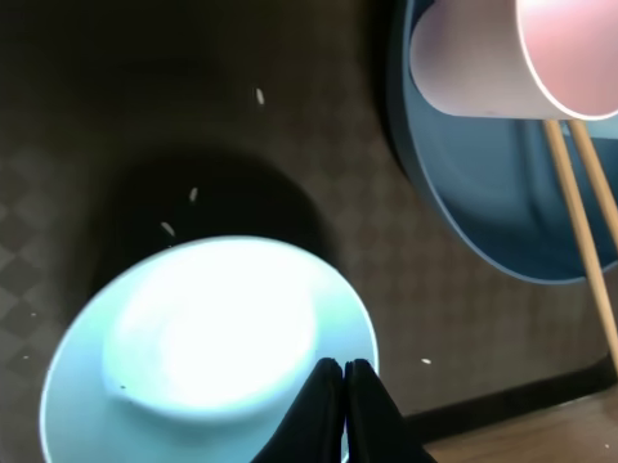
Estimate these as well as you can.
how far behind point x=488, y=89, depth-wise, is point x=207, y=292?
about 3.8 centimetres
Could you figure out which of point x=353, y=64 and point x=486, y=363 is farther away?
point x=486, y=363
please estimate depth for point x=520, y=374
about 26.7 centimetres
From where this photo was taken, how far away is point x=401, y=135?
about 18.0 centimetres
